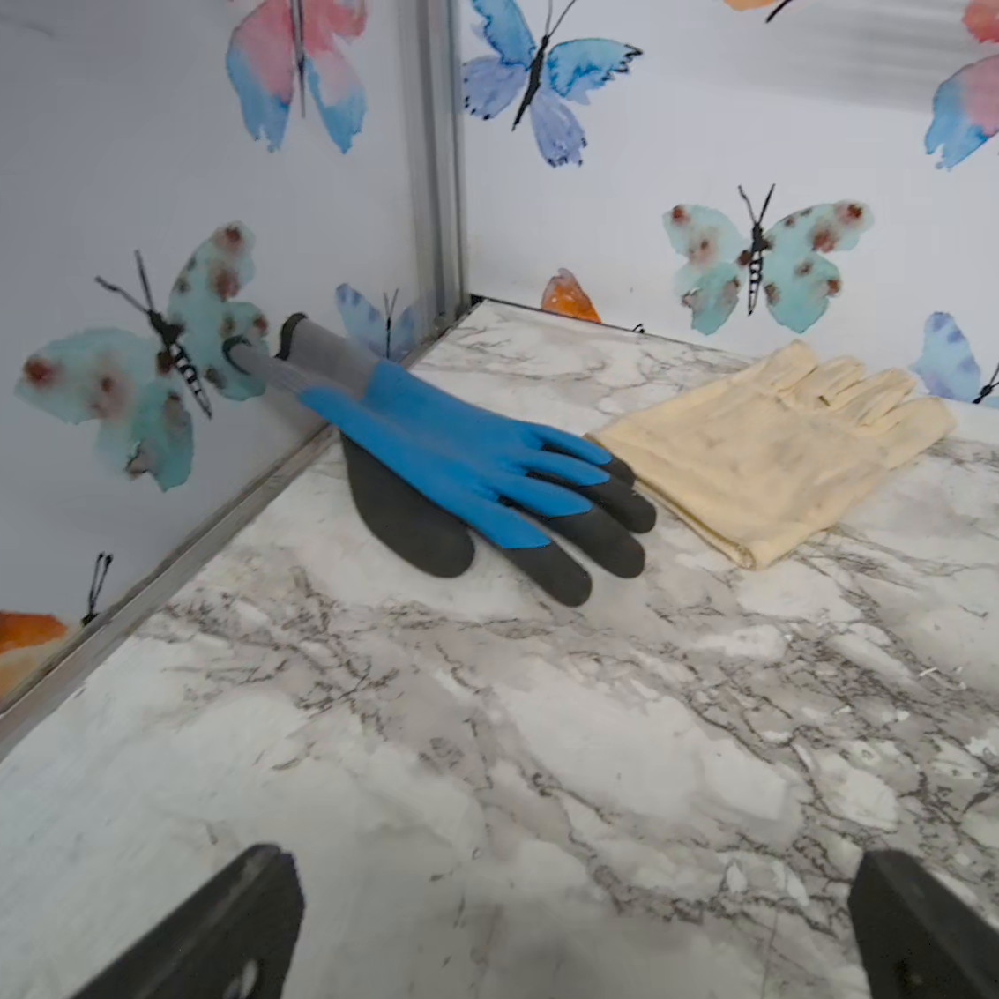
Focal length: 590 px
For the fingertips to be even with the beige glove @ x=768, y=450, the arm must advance 11.2 inches.
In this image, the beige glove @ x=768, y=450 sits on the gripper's right.
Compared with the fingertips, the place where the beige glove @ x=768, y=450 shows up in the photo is higher.
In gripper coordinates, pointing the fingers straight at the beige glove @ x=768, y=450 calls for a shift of 4.7 inches right and 1.2 inches down.
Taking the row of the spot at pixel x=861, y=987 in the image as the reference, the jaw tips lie above it.
